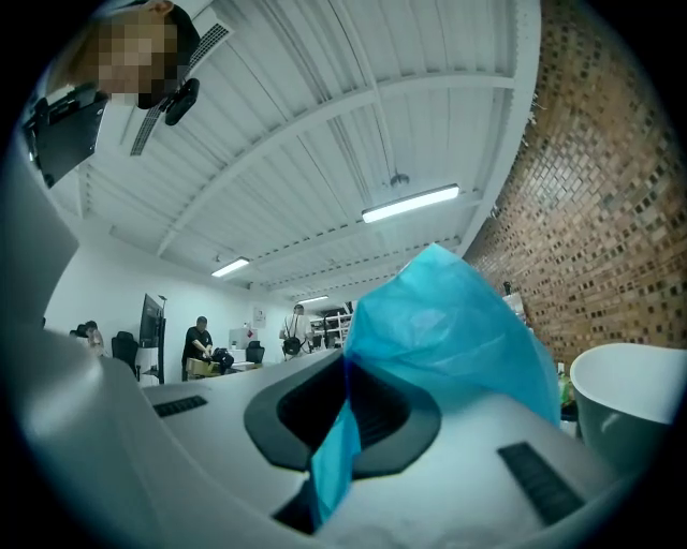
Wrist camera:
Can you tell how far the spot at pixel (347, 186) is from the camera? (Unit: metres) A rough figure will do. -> 1.85 metres
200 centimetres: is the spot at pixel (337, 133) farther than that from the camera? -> no
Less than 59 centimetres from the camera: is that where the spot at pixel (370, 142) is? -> no
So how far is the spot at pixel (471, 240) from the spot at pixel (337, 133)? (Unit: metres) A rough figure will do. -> 2.80 metres
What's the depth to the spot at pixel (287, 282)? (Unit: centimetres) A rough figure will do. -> 452 centimetres
